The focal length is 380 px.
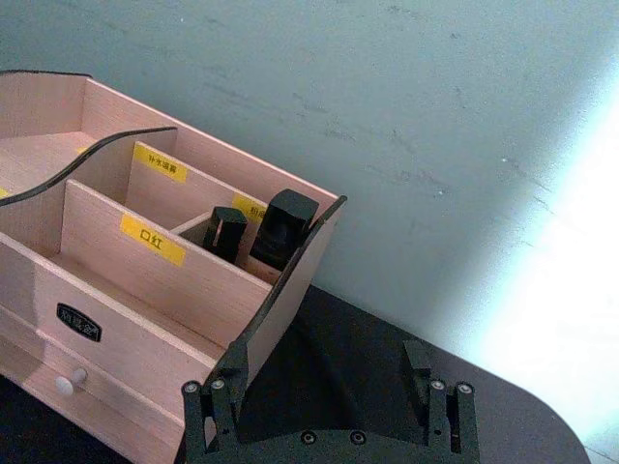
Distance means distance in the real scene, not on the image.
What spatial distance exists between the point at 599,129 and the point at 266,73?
307 millimetres

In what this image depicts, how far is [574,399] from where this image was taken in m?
0.42

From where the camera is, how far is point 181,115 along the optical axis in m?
0.43

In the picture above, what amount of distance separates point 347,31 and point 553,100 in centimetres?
19.0

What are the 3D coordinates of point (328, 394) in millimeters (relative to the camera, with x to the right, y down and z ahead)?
(17, 133, 309)

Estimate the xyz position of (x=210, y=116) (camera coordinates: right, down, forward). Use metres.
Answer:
(-0.107, -0.128, 0.421)

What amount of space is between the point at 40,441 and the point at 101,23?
41.3cm

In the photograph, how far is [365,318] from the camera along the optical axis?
41.9 cm

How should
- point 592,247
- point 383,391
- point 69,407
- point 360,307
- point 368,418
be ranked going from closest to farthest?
point 69,407 < point 368,418 < point 383,391 < point 592,247 < point 360,307

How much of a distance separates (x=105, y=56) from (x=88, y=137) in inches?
4.84

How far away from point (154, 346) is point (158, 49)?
348 mm

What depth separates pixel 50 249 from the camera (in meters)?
0.27

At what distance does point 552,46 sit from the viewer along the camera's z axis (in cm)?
31.0

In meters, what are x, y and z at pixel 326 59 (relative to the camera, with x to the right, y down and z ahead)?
(0.018, -0.166, 0.364)

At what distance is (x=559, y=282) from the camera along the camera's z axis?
0.38m

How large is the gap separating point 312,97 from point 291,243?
0.20m

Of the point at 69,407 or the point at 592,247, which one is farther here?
the point at 592,247

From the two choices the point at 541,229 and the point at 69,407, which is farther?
the point at 541,229

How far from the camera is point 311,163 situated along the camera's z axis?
0.41 m

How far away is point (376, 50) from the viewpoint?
349 mm

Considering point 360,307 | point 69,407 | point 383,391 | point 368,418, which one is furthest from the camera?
point 360,307

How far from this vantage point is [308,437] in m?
0.10

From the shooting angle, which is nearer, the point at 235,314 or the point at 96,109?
the point at 235,314
